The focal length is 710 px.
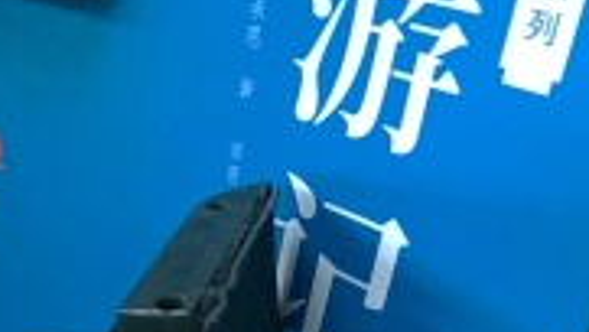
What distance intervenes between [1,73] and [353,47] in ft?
0.261

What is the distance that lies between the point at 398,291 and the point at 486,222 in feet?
0.050

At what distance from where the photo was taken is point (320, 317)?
0.096 m

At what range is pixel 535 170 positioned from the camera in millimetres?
79

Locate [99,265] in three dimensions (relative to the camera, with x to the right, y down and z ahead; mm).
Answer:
(-34, 18, 132)

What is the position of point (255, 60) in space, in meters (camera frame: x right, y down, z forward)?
(-0.005, -0.016, 0.111)

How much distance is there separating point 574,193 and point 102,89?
0.290 ft

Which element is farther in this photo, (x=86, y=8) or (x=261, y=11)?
(x=86, y=8)

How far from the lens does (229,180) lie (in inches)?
4.74

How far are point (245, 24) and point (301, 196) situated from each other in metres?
0.028

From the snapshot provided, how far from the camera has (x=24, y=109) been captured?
0.480 ft

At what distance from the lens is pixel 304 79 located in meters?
0.108

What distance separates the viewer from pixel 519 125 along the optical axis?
0.079 metres

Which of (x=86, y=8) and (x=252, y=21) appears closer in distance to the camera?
(x=252, y=21)

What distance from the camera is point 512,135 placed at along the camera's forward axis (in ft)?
0.261

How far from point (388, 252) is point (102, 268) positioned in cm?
6.1

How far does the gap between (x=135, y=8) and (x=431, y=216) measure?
6.6 centimetres

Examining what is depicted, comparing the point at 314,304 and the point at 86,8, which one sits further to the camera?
the point at 86,8

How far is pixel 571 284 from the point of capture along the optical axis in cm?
7.7

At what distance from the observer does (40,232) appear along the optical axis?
0.149m

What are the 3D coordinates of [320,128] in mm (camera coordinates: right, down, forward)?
(4, -6, 108)
